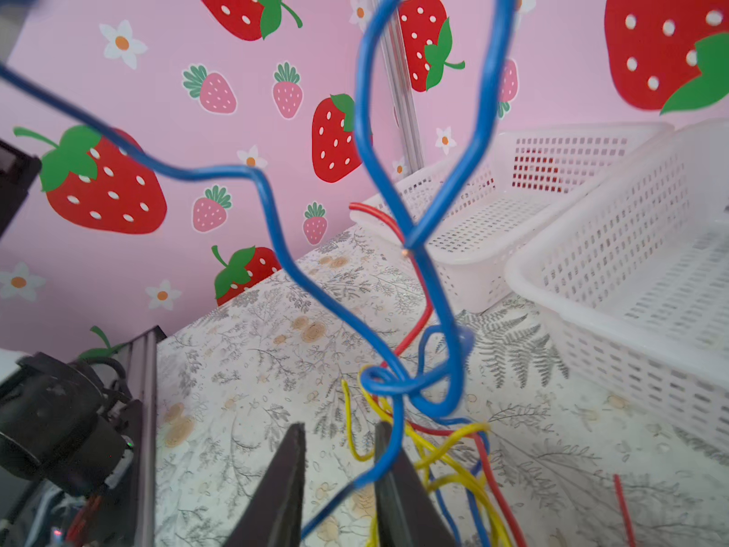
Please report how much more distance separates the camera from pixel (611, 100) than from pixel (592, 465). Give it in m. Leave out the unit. 0.241
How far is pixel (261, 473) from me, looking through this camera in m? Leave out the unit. 0.296
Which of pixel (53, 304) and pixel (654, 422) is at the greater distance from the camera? pixel (53, 304)
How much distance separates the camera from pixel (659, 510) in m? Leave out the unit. 0.210
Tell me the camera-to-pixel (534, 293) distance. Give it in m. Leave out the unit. 0.235
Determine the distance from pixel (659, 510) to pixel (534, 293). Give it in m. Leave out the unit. 0.140
